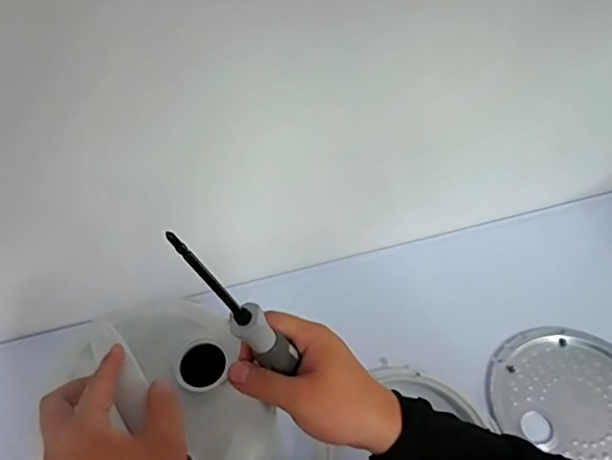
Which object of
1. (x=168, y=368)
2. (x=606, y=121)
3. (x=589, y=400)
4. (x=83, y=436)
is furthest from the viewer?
(x=606, y=121)

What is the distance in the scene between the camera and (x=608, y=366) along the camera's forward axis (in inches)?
27.01

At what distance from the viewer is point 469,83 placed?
902 mm

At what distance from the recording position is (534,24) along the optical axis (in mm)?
799

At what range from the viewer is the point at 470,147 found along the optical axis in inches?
36.93

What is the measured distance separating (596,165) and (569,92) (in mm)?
125

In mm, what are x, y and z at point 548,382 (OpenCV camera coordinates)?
(283, 176, 679)

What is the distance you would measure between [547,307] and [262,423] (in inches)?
23.89

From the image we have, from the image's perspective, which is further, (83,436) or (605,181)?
(605,181)

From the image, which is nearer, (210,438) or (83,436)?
(83,436)

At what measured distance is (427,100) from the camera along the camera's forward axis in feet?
3.102

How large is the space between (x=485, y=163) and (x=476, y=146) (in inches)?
1.35

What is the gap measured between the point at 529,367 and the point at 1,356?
0.711 meters

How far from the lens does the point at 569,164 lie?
882mm

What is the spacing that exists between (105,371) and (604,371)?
57.3 cm

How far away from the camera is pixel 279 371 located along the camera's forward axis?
1.414ft

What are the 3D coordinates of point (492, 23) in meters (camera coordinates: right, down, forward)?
(0.284, -0.316, 0.836)

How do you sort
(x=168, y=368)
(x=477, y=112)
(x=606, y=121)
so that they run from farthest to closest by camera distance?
1. (x=477, y=112)
2. (x=606, y=121)
3. (x=168, y=368)

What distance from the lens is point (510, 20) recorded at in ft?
2.686

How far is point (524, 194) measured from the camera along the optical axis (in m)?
0.922

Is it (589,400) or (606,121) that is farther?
(606,121)

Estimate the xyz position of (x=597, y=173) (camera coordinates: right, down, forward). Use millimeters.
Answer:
(448, -89, 871)

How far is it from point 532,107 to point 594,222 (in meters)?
0.195
